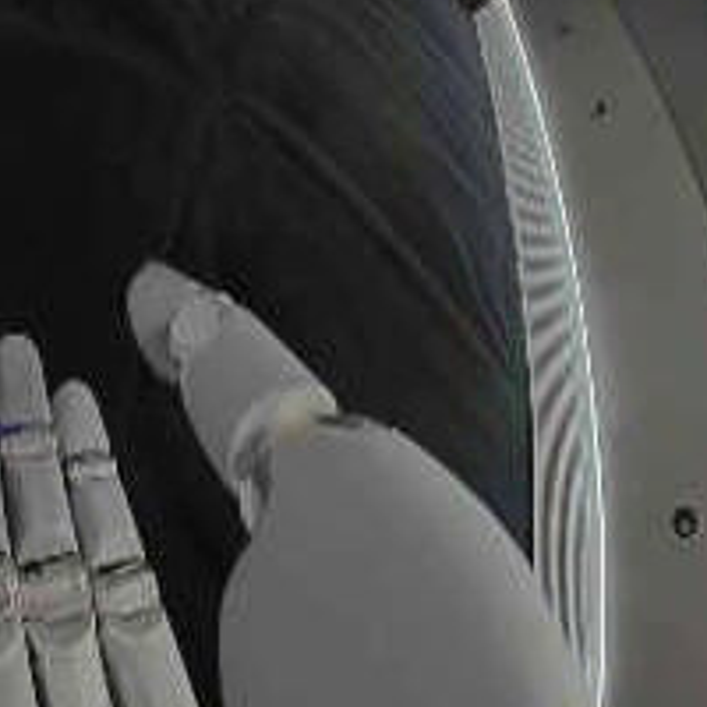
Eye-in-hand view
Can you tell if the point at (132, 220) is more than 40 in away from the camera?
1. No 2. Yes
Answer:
1
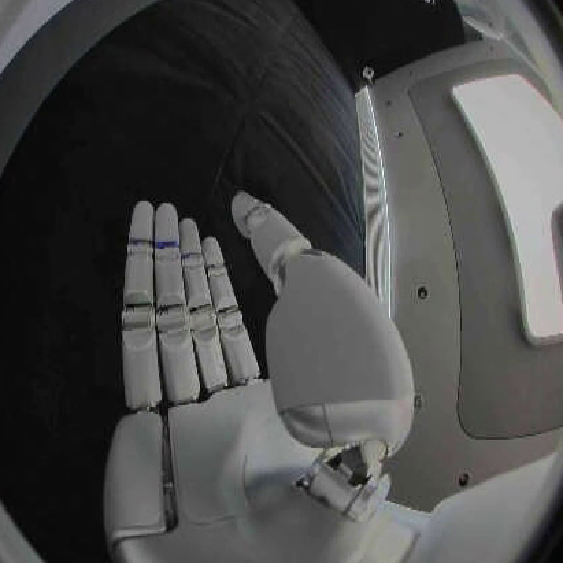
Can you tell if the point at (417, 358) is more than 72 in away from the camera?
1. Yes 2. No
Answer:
2
